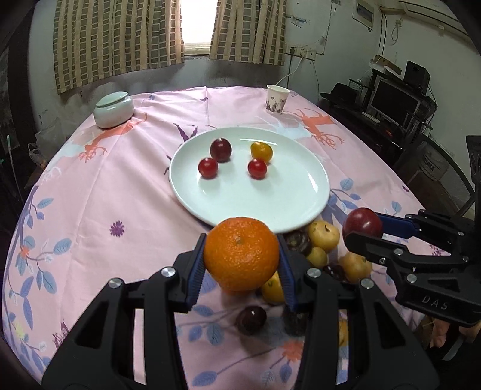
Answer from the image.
Were the wrist camera rolled upside down about its lens axis, would the orange at (x=241, y=249) show up to the left or right of the yellow fruit at (x=324, y=236)?
right
Measured horizontally, which is nearer the left border of the photo: the orange at (x=241, y=249) or the yellow fruit at (x=324, y=236)?
the orange
